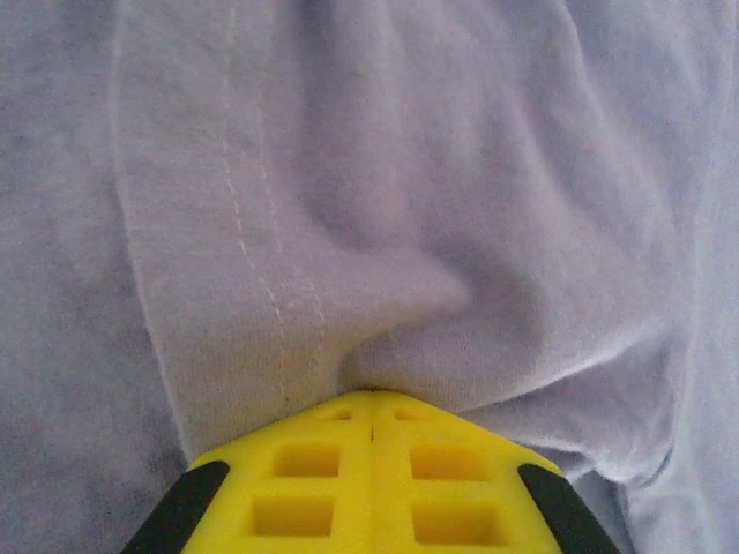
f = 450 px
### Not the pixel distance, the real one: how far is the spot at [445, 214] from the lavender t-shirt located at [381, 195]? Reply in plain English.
approx 0.6 in

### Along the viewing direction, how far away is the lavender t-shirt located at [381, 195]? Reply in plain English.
I'd say 3.9 in.

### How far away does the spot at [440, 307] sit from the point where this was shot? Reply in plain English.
That's 3.9 in.

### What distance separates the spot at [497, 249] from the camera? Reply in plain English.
I'd estimate 4.1 in.

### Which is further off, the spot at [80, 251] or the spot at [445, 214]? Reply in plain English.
Probably the spot at [445, 214].

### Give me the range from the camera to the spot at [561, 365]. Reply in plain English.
Roughly 4.1 in.

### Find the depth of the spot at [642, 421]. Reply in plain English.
Looks like 4.8 in.

